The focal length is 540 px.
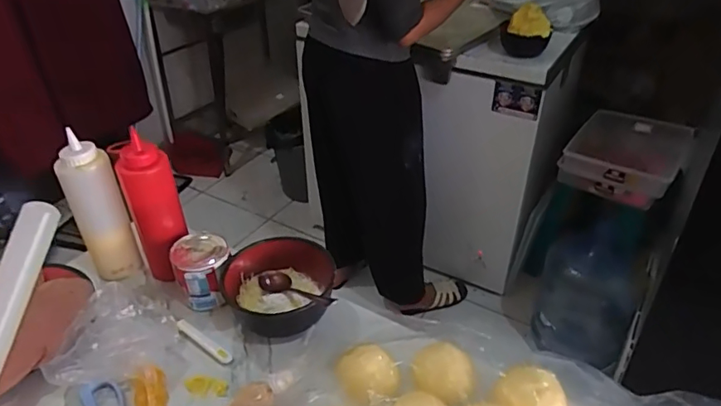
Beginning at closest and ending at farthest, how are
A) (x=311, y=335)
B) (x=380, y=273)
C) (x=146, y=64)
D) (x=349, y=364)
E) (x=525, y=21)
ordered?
(x=349, y=364) < (x=311, y=335) < (x=525, y=21) < (x=380, y=273) < (x=146, y=64)

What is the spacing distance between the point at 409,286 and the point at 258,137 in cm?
126.1

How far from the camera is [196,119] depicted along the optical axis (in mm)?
2782

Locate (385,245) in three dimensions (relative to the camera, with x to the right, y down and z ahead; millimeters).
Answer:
(84, 142, 1785)

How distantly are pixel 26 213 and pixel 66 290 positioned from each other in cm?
39.2

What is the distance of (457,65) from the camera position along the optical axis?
1.50 m

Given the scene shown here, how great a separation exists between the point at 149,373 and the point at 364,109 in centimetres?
104.6

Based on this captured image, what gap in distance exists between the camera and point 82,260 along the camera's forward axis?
818mm

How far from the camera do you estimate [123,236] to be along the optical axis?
30.07 inches

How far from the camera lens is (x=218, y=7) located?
2.32m

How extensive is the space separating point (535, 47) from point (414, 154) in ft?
1.43

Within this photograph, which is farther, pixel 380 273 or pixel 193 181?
pixel 193 181

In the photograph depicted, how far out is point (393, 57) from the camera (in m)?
1.33

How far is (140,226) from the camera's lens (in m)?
0.75

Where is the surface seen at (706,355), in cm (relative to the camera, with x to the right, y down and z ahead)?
(82.0, 36.1, 127.3)

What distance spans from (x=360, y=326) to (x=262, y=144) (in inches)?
83.38

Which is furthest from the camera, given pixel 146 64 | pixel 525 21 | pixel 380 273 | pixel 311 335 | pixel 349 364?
pixel 146 64

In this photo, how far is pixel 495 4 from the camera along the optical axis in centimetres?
158.6

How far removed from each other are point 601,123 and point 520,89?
422 millimetres

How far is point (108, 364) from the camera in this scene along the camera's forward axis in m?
0.61

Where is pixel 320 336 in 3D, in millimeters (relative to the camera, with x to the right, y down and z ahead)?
(-51, 170, 680)

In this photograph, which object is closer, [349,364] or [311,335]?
[349,364]

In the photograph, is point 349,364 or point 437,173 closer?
point 349,364
